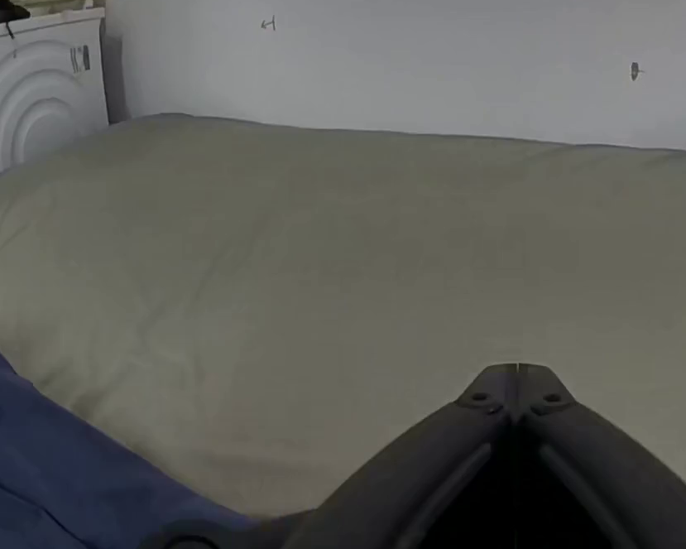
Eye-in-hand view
**Estimate depth: the point at <154, 195>. Answer in millimetres. Format: JSON**
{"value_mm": 827}

**Estimate the distance from the camera to the point at <644, 278>. Answer in millimetres. Format: JSON**
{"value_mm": 468}

**State how much farther from the camera the point at <568, 26> is than the point at <525, 195>. Answer in millimetres. Format: JSON**
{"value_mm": 169}

